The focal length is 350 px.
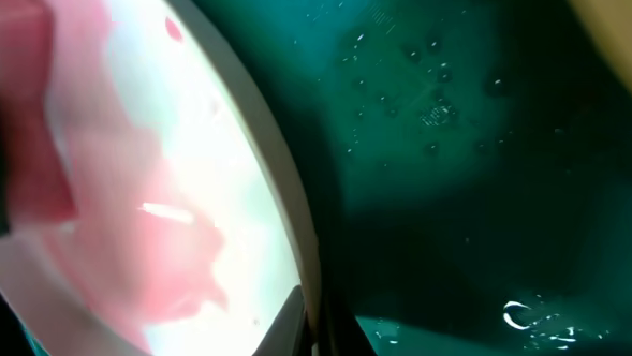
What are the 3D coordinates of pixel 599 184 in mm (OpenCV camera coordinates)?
(51, 1, 62)

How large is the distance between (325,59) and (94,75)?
0.082 meters

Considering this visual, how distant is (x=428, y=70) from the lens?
0.069 meters

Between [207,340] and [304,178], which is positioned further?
[207,340]

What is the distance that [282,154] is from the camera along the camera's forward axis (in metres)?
0.088

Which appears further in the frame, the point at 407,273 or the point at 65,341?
the point at 65,341

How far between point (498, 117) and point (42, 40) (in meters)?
0.142

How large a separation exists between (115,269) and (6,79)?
0.082m

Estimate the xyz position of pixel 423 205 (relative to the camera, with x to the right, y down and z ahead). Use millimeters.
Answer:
(24, 6, 78)

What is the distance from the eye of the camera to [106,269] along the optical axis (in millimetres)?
147

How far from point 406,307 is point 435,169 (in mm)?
38

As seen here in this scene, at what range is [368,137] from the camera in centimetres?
7.9

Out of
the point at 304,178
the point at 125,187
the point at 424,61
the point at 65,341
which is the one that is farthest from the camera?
the point at 65,341

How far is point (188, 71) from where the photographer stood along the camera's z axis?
9.1 cm

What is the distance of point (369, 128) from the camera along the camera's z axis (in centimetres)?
7.8

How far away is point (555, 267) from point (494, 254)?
1.1cm

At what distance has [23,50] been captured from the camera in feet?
0.394

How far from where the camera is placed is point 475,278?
3.08 inches

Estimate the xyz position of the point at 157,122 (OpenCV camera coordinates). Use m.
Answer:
(-0.047, -0.016, 0.103)

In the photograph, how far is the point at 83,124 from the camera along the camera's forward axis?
0.408ft

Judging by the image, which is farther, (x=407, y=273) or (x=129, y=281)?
(x=129, y=281)

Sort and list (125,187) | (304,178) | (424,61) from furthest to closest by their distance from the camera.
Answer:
(125,187) > (304,178) > (424,61)

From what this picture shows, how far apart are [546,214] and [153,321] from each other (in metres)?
0.144
